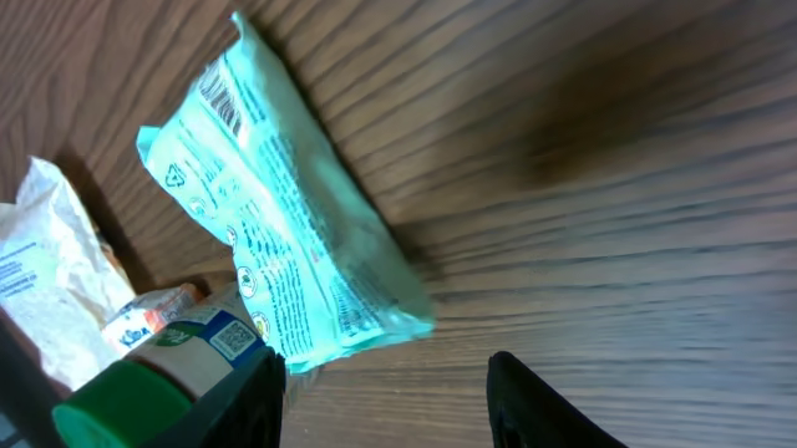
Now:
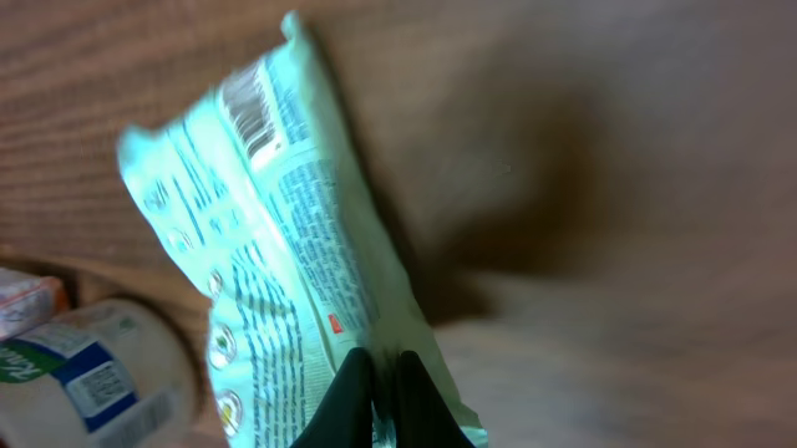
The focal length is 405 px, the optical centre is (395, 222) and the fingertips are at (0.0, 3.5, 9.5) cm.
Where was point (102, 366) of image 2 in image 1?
[230, 324]
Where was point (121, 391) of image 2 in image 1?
[250, 338]
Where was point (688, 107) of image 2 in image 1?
out of view
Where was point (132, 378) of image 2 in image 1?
[252, 329]
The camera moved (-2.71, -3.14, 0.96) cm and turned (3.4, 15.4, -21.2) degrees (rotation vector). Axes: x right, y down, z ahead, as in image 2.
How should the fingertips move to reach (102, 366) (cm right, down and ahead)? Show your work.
In image 1: (230, 324)
Lens distortion: small
Corrected for the turn = (230, 324) rotated by (-3.4, -15.4, 21.2) degrees = (44, 268)
Parallax in y = 268 - 366 = -98 px
Pixels from centre = 268 - 222 = 46 px
Depth = (focal length × move down - pixels from centre × move ahead) / parallax = (405 × (-3.14) - 46 × 0.96) / (-98) = (-1271.7 - 44.16) / (-98) = -1315.86 / (-98) = 13.4 cm
Right of the camera = (x - centre x) × depth / focal length = (102 - 395) × 13.4 / 405 = -9.7 cm
Down from the camera = (y - centre y) × depth / focal length = (366 - 222) × 13.4 / 405 = 4.8 cm
From the fingertips = (right, down, depth) - fingertips = (-9.7, 4.8, 13.4) - (0.0, 3.5, 9.5) = (-9.7, 1.3, 3.9) cm
Between the fingers? no
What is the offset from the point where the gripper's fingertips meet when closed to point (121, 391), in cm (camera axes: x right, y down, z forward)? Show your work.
In image 1: (250, 338)
Lens distortion: small
Corrected for the turn = (250, 338) rotated by (-3.4, -15.4, 21.2) degrees = (63, 291)
Parallax in y = 291 - 391 = -100 px
Pixels from centre = 291 - 222 = 69 px
Depth = (focal length × move down - pixels from centre × move ahead) / parallax = (405 × (-3.14) - 69 × 0.96) / (-100) = (-1271.7 - 66.24) / (-100) = -1337.94 / (-100) = 13.4 cm
Right of the camera ≈ -9.2 cm
Down from the camera ≈ 5.7 cm
From the fingertips = (right, down, depth) - fingertips = (-9.2, 5.7, 13.4) - (0.0, 3.5, 9.5) = (-9.2, 2.2, 3.9) cm
Between the fingers? no
